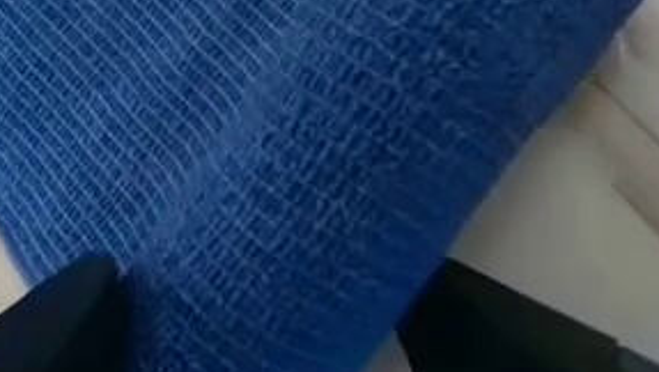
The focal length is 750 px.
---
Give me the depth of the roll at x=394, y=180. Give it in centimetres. Approximately 8.5 cm
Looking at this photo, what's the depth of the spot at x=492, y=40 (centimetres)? Approximately 8.3 cm
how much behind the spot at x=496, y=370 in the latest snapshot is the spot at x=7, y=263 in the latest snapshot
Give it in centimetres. Approximately 4.7 cm
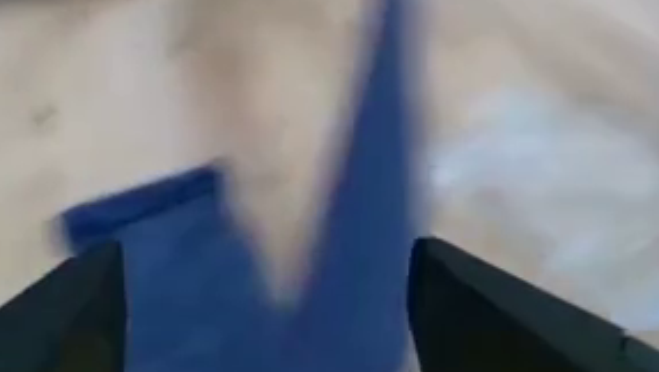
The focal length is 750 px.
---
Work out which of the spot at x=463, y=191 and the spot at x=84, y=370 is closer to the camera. The spot at x=84, y=370
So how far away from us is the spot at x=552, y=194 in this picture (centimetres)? Approximately 42.2 cm
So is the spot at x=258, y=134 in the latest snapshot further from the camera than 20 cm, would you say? Yes
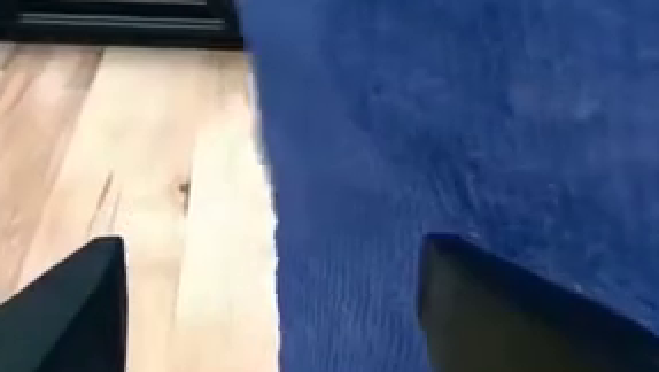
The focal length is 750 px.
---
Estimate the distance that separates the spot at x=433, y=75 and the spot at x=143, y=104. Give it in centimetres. Approximately 47.4 cm
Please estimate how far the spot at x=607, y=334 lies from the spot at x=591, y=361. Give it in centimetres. Approximately 0.8 cm
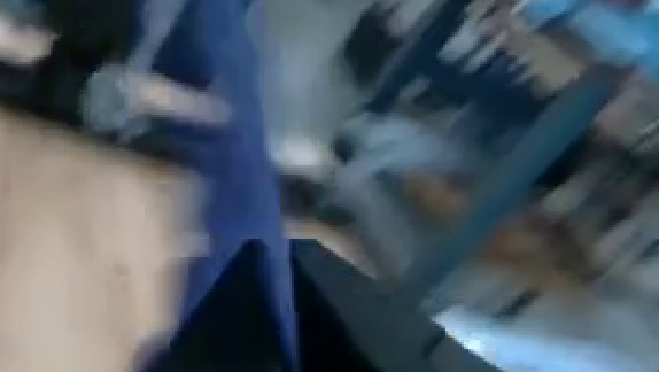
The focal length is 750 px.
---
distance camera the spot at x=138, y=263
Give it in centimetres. Approximately 59.3 cm
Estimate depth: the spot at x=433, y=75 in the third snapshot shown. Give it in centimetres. Approximately 11.3 cm
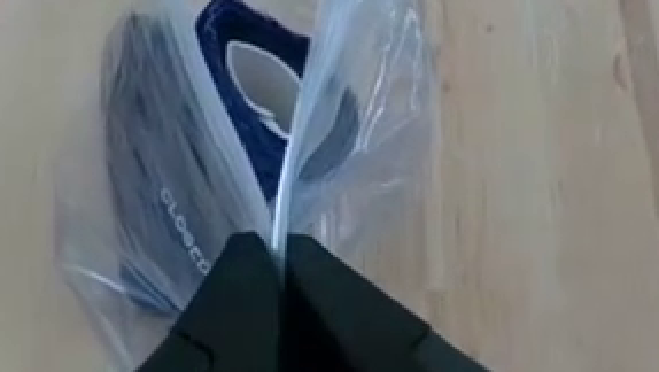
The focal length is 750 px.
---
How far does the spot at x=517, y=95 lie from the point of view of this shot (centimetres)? Approximately 31.9 cm
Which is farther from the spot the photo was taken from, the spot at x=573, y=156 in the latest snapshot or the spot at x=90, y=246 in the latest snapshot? The spot at x=573, y=156 in the latest snapshot
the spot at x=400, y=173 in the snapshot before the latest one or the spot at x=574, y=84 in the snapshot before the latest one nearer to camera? The spot at x=574, y=84 in the snapshot before the latest one
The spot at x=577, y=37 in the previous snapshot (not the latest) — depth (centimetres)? Approximately 167.5 cm
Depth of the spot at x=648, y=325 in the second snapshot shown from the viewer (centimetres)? Approximately 35.7 cm
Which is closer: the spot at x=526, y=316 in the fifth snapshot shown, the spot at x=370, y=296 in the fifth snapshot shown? The spot at x=370, y=296 in the fifth snapshot shown
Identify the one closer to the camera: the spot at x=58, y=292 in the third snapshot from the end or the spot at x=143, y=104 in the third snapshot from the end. The spot at x=58, y=292 in the third snapshot from the end
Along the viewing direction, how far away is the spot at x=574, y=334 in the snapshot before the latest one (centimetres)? Approximately 292.0 cm
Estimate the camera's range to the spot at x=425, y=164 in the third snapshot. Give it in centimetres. Approximately 11.8 cm
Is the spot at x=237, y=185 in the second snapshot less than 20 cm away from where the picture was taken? No
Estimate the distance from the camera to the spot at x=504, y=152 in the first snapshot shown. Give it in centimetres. Approximately 8.8 cm
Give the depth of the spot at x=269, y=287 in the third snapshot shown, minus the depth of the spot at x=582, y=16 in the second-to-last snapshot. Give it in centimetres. -127.3 cm
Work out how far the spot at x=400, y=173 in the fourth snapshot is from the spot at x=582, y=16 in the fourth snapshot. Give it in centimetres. Approximately 58.5 cm
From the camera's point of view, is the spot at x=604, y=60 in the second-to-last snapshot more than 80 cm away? Yes
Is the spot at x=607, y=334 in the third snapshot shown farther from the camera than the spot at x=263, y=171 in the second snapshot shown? No
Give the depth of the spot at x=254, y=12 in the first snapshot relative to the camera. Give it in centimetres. Approximately 11.3 cm
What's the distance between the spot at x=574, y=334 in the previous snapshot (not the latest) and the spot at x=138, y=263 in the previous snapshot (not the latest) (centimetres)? Approximately 258.7 cm
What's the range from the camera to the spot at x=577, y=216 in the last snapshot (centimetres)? Approximately 30.0 cm
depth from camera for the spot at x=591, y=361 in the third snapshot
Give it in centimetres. Approximately 7.4 cm
